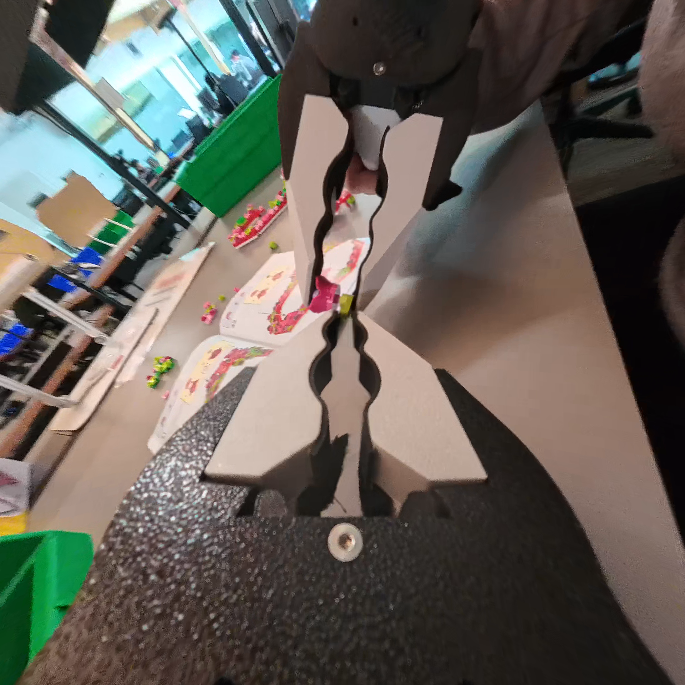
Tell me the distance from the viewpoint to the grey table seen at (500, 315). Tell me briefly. I'd say 0.154 m.
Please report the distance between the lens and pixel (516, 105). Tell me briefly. Somewhere near 0.210 m.
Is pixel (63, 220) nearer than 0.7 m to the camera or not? no
